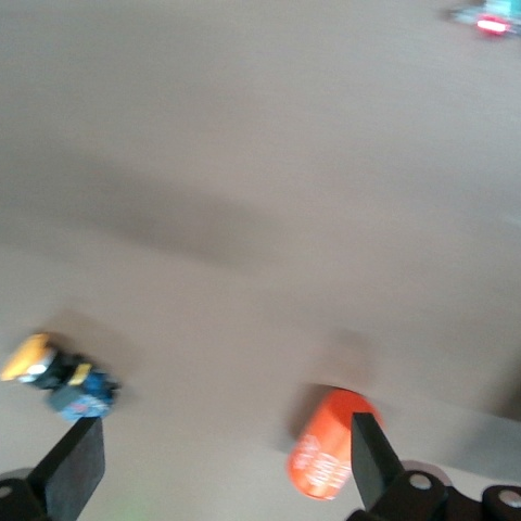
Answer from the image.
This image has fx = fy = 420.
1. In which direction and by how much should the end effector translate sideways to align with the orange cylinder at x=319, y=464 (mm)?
About 58 millimetres right, I think.
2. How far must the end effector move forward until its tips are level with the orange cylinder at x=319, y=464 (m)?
Still 0.146 metres.
